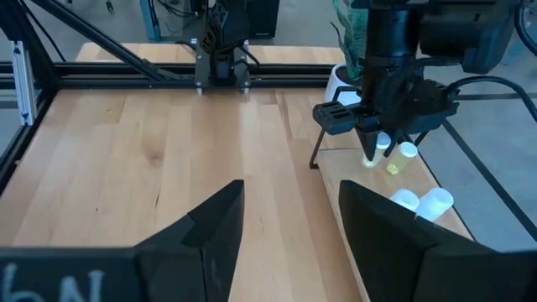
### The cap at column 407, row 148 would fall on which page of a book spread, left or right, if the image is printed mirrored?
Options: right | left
left

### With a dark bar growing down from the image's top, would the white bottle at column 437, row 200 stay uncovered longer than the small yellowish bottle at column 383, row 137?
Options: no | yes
yes

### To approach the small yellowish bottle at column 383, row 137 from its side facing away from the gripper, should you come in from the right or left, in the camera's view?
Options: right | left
right

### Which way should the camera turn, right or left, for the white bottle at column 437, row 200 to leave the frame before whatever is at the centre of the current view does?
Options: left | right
left

